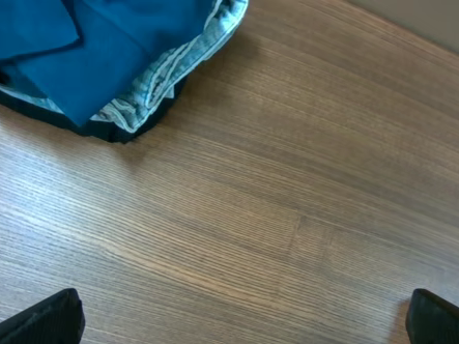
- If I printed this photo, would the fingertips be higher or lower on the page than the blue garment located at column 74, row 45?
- Lower
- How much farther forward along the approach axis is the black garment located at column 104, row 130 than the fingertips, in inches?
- 8.3 in
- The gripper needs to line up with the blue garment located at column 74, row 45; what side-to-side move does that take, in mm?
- 118 mm left
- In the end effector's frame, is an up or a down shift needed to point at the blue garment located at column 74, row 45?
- Up
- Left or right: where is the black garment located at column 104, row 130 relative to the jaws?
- Left
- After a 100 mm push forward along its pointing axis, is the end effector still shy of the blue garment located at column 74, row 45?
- Yes
